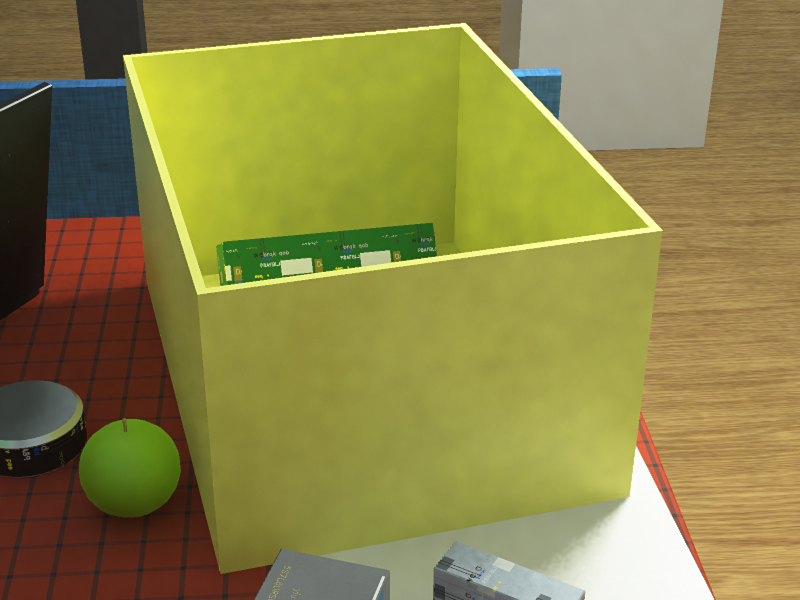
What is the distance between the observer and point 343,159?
48.19 inches

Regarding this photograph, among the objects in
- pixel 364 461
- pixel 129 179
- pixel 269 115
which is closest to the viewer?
pixel 364 461

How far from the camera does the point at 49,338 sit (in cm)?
115.9

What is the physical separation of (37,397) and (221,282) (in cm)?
16.4

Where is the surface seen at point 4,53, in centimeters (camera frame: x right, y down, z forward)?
(-112.9, -70.3, 385.4)

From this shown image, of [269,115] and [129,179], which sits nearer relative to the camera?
[269,115]

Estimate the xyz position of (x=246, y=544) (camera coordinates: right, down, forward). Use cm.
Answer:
(-10.3, 16.4, 90.4)

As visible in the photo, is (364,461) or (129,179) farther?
(129,179)

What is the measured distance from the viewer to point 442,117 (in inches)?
48.45

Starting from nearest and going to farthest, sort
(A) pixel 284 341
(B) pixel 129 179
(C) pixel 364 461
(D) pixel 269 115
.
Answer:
1. (A) pixel 284 341
2. (C) pixel 364 461
3. (D) pixel 269 115
4. (B) pixel 129 179

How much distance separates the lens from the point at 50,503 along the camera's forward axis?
97.3 cm

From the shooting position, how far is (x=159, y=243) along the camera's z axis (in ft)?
3.363

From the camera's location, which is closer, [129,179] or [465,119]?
[465,119]

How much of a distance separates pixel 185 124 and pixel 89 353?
21.2 centimetres

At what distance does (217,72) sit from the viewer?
114.8cm

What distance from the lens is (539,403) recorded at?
0.913 metres

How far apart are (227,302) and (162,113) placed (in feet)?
1.301

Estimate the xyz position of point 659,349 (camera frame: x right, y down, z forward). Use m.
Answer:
(0.493, 0.094, 2.565)

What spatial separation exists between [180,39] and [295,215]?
9.381 ft

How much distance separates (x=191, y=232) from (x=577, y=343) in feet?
1.487

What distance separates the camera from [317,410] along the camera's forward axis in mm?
864

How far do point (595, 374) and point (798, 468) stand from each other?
146.5 centimetres

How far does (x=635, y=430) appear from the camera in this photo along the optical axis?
95.1 centimetres
